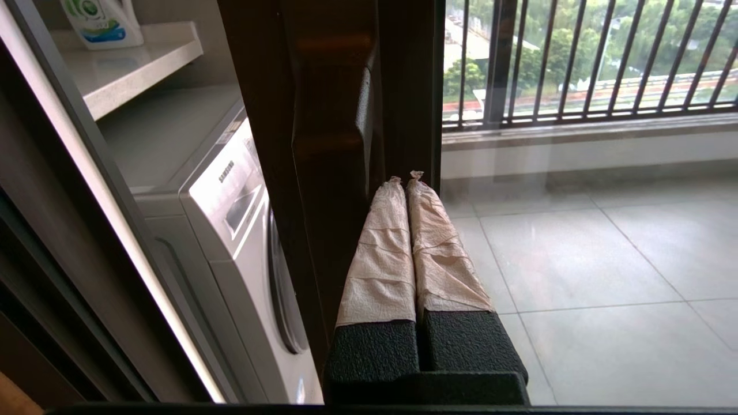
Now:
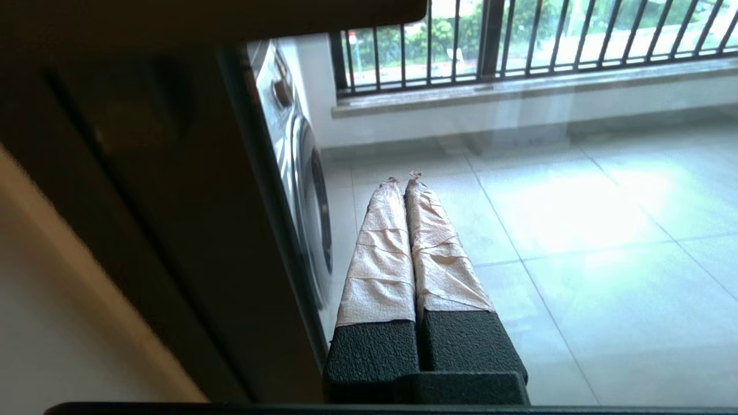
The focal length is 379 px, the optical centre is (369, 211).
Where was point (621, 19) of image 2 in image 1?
[630, 72]
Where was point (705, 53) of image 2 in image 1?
[719, 106]
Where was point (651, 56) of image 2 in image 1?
[663, 108]
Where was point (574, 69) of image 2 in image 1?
[583, 118]
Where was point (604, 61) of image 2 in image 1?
[614, 111]
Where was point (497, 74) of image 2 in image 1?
[504, 120]
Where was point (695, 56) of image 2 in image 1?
[709, 109]
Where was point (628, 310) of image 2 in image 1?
[629, 374]
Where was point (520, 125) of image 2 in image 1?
[526, 171]
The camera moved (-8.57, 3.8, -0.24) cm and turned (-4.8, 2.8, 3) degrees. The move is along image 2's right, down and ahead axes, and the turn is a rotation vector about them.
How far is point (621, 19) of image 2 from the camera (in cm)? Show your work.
In image 1: (630, 72)
Lens distortion: small
Without the rotation = (630, 72) rotated by (4.8, -2.8, -3) degrees = (604, 27)
Parallax in x = 604 - 621 = -17 px
Pixels from centre = 604 - 369 = 235 px
Depth = (focal length × move right - pixels from centre × move ahead) / parallax = (379 × (-8.57) - 235 × (-0.24)) / (-17) = (-3248.03 - (-56.4)) / (-17) = -3191.63 / (-17) = 187.7 cm
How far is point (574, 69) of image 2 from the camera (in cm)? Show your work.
In image 1: (583, 118)
Lens distortion: small
Without the rotation = (583, 118) rotated by (4.8, -2.8, -3) degrees = (558, 76)
Parallax in x = 558 - 574 = -16 px
Pixels from centre = 558 - 369 = 189 px
Depth = (focal length × move right - pixels from centre × move ahead) / parallax = (379 × (-8.57) - 189 × (-0.24)) / (-16) = (-3248.03 - (-45.36)) / (-16) = -3202.67 / (-16) = 200.2 cm
